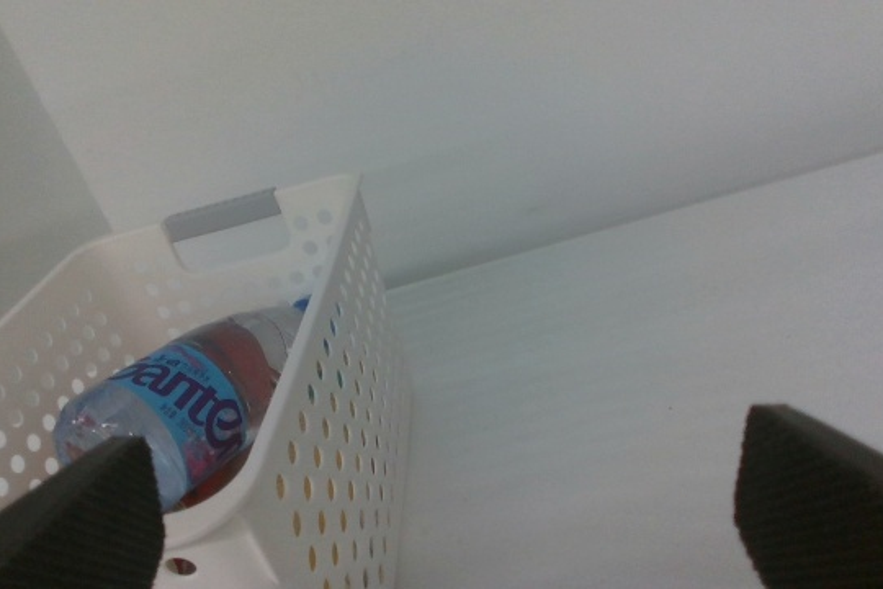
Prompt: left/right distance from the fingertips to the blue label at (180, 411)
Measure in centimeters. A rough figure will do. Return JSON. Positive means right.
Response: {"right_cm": -11}

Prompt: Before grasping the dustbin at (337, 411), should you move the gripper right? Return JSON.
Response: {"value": false}

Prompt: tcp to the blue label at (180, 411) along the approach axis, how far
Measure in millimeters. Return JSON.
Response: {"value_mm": 191}

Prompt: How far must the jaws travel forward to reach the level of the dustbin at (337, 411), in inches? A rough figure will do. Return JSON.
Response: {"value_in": 6}

